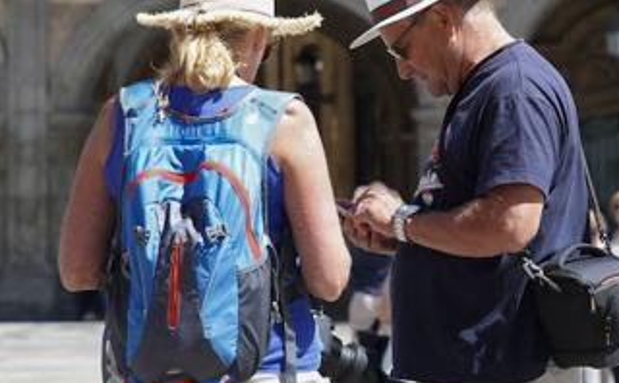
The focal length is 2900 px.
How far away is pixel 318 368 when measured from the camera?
644 cm

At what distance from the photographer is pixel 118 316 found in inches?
246

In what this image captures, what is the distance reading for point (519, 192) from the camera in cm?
629

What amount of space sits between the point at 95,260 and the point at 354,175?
3514 centimetres

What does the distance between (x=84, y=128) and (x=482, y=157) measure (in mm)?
29335

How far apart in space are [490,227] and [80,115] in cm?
2895

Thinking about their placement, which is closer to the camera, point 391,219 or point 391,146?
point 391,219

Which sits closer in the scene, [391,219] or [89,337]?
[391,219]

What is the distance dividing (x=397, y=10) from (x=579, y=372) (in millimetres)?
931

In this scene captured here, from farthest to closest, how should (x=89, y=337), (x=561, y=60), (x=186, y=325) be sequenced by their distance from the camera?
1. (x=561, y=60)
2. (x=89, y=337)
3. (x=186, y=325)

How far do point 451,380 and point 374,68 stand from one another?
112ft

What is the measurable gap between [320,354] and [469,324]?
340 millimetres

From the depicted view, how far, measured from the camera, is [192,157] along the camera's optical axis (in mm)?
6239

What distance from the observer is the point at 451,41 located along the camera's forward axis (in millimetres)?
6562

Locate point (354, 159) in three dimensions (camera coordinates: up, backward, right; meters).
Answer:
(0.46, -41.37, 0.65)

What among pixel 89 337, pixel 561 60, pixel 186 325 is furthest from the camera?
pixel 561 60

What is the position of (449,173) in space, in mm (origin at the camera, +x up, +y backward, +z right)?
(41, -6484, 314)

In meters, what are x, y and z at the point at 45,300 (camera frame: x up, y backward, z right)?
(-1.30, -34.49, -3.13)

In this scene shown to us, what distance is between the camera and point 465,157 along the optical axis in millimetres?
6449

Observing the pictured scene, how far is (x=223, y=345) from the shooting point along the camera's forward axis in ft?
20.0

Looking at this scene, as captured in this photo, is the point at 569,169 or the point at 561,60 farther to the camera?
the point at 561,60

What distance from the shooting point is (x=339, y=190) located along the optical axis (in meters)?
40.9

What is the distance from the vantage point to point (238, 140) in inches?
245
